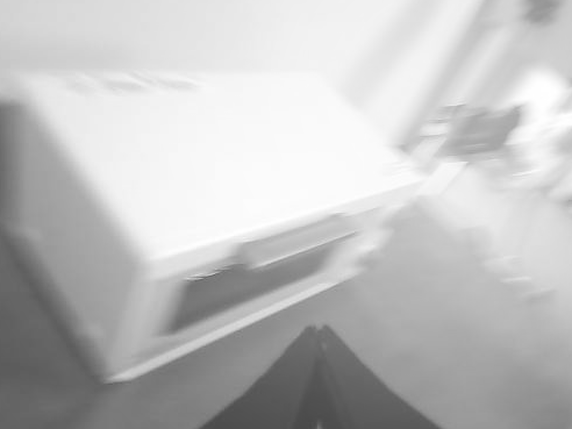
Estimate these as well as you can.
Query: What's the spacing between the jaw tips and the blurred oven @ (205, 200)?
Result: 12.3 inches
